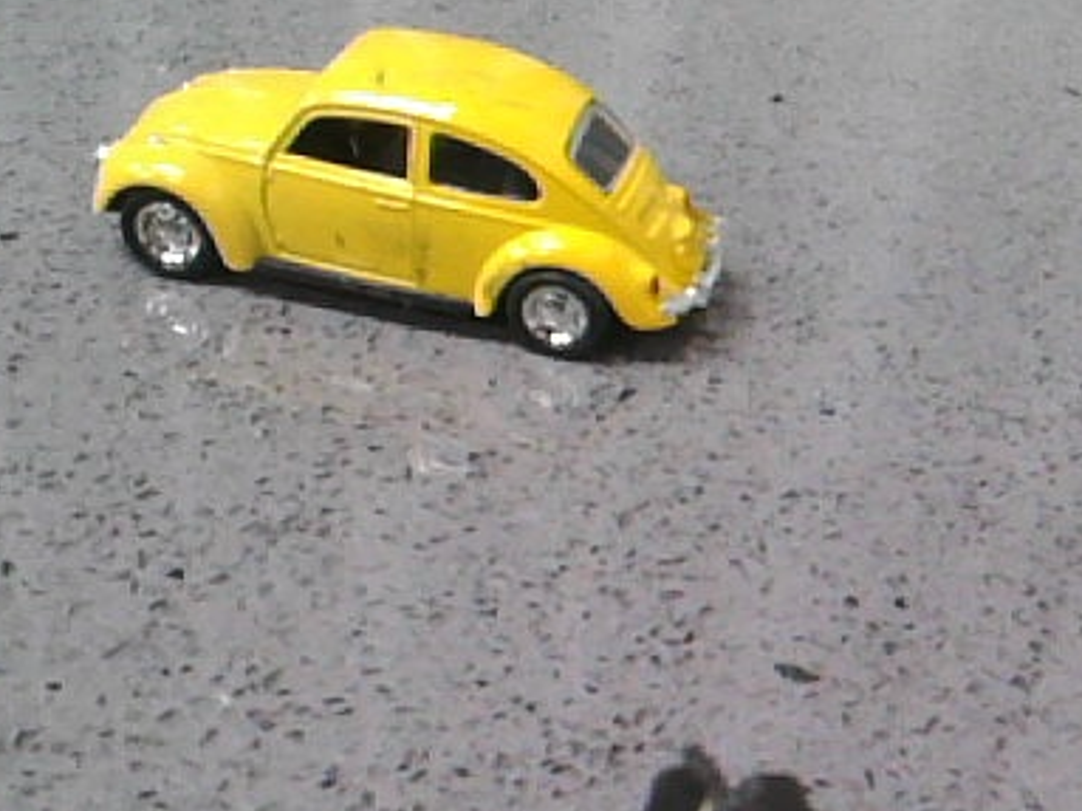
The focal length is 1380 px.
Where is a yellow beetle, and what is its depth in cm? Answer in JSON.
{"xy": [408, 187], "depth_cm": 23.2}
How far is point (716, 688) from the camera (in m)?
0.19
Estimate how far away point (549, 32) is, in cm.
36.6
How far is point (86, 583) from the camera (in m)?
0.18
